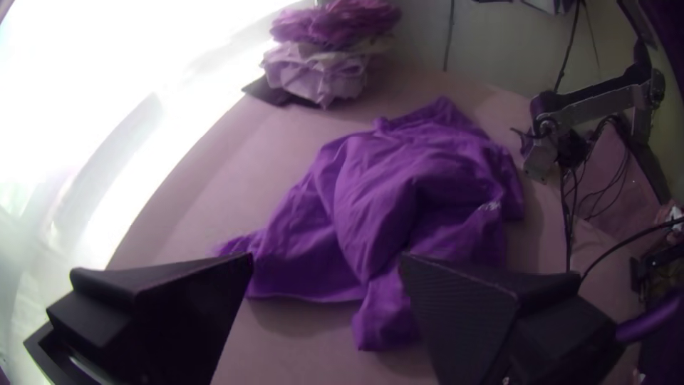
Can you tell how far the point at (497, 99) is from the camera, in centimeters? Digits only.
46.1
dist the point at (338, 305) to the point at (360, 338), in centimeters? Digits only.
6.5
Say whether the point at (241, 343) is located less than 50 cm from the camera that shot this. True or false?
true
